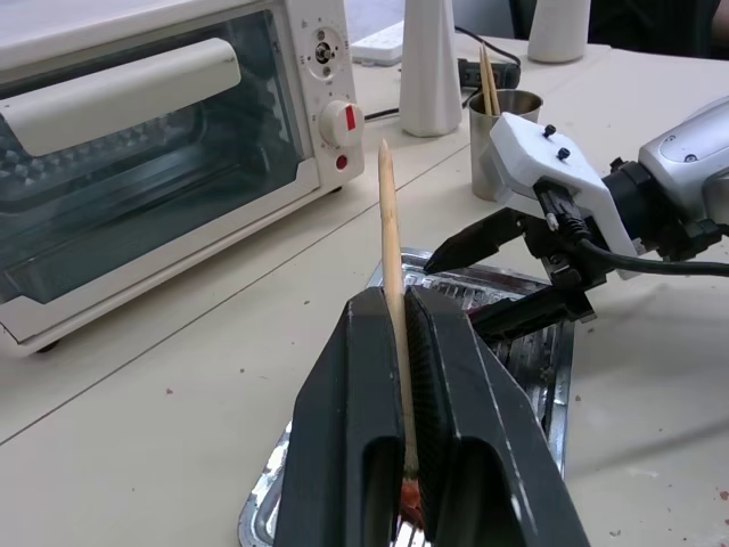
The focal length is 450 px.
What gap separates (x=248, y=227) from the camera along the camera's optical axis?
0.376m

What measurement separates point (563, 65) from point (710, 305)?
547mm

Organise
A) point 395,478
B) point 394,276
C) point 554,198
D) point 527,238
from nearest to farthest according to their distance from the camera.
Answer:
point 395,478 < point 394,276 < point 554,198 < point 527,238

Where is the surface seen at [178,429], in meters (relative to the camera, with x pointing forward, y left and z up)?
(0.265, 0.106, -0.089)

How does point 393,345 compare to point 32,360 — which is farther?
point 32,360

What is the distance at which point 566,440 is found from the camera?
232 mm

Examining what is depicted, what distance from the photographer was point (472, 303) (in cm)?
30.9

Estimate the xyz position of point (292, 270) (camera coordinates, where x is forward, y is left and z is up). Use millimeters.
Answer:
(367, 54, 6)

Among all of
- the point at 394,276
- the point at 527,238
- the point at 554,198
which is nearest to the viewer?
the point at 394,276

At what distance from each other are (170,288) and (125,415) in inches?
4.64

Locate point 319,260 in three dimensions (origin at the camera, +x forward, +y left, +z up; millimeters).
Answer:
(372, 32, 14)

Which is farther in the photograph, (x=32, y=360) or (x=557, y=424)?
(x=32, y=360)

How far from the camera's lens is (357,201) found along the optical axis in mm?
439

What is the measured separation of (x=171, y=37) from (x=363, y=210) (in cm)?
21.0

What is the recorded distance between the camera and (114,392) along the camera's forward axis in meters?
0.293

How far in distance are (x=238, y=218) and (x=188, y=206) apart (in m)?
0.040

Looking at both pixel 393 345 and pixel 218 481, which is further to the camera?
pixel 218 481

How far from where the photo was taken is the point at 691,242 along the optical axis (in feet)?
0.745

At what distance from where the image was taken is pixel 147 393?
0.289 m

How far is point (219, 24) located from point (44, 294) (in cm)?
21.3

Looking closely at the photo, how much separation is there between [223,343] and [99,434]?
3.57 inches

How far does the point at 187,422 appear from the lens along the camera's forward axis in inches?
10.54

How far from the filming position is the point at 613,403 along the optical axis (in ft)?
0.805
